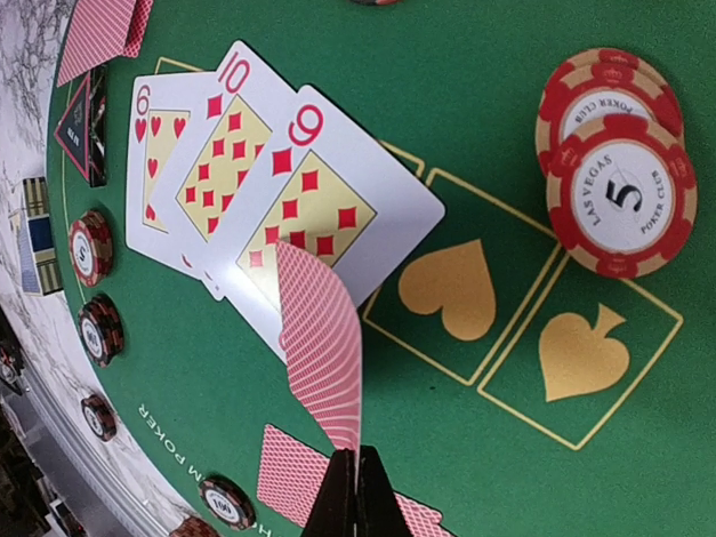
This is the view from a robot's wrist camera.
Camera-wise, point (335, 209) or point (563, 10), which is closer? Tell me briefly.
Answer:
That's point (563, 10).
What's the front-to-back distance from point (612, 198) to point (339, 336), relative to the camera? Tell me briefly.
Answer:
My estimate is 2.8 centimeters.
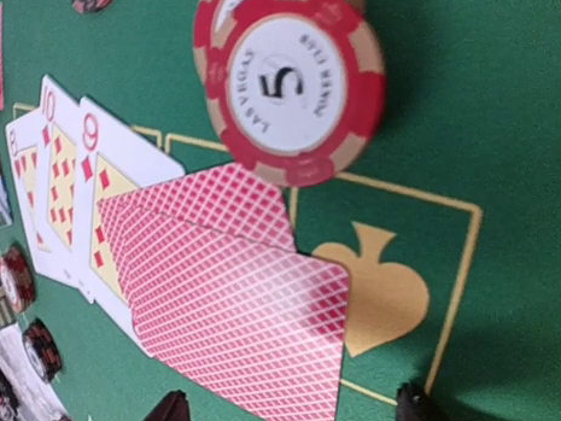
Camera-wise, point (298, 261) or point (428, 46), which is closer? Tell me briefly.
Answer:
That's point (428, 46).
What's the front-to-back distance from point (439, 35) to point (279, 403), relative to the camera? Tell me briefly.
Answer:
My estimate is 5.1 centimeters.
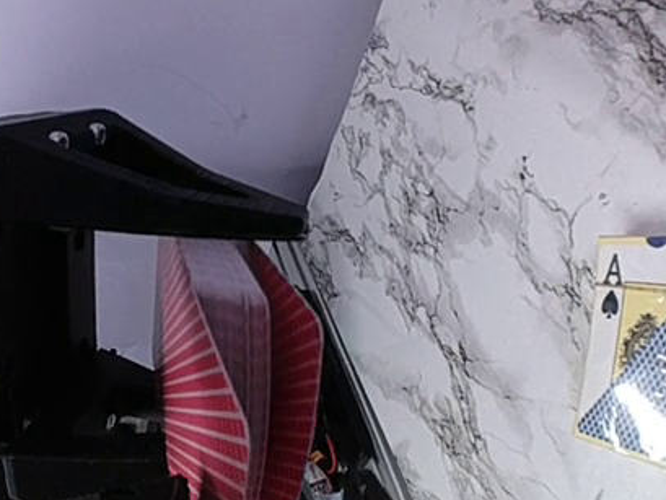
Camera-wise, point (385, 192) or point (644, 310), which is closer? Tell me briefly.
Answer:
That's point (644, 310).
What's the front-to-back distance from point (653, 267) to point (473, 251), relative to the camera? Tell me briefly.
Answer:
My estimate is 14.0 centimeters.
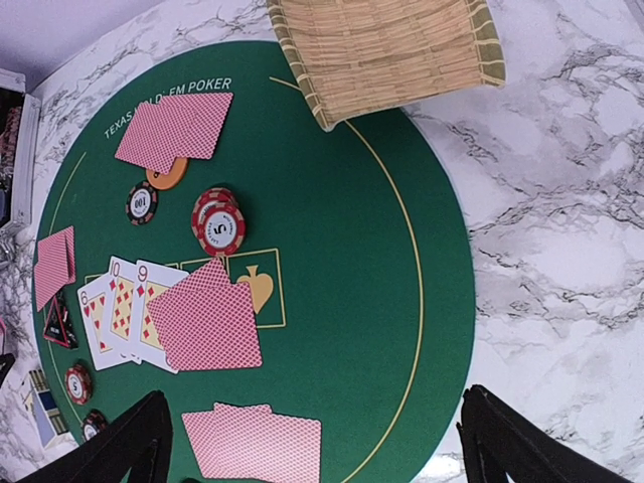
Camera-wise, point (518, 166) or point (272, 112), which is closer? Tell me briefly.
Answer:
That's point (518, 166).
